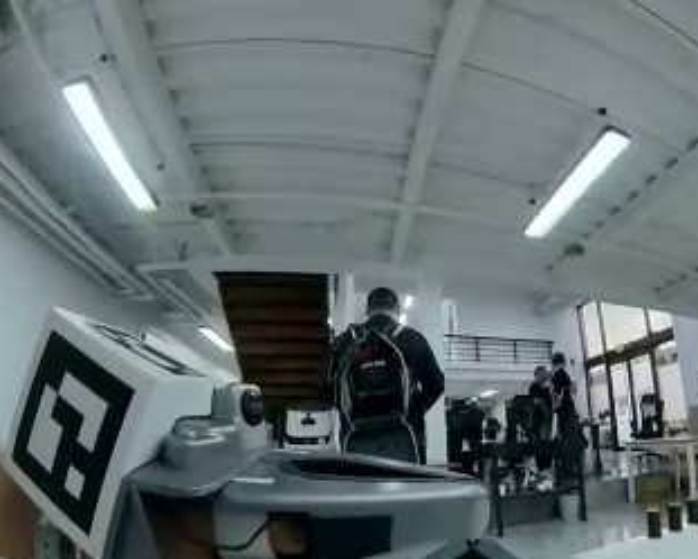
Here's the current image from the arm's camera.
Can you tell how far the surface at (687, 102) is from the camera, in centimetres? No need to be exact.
145 cm.
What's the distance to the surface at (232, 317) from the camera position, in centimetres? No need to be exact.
436 cm.
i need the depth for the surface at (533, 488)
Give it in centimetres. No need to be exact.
238 cm.
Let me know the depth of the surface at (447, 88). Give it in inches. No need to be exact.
72 in.
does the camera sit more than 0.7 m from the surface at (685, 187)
Yes.
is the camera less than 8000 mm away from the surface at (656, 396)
Yes.
